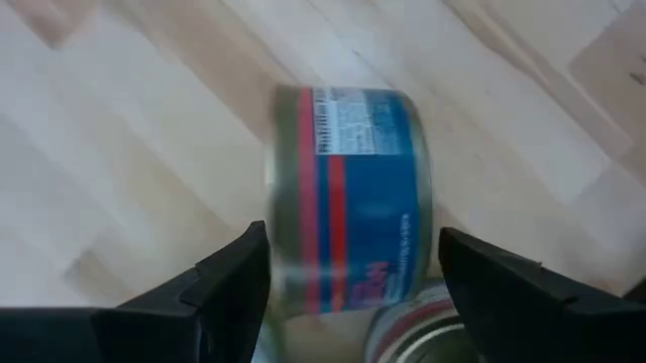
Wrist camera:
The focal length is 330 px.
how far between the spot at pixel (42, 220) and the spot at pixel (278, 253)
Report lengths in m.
0.168 m
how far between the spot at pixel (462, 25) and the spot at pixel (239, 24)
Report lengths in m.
0.108 m
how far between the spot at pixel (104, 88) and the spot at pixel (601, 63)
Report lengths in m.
0.245 m
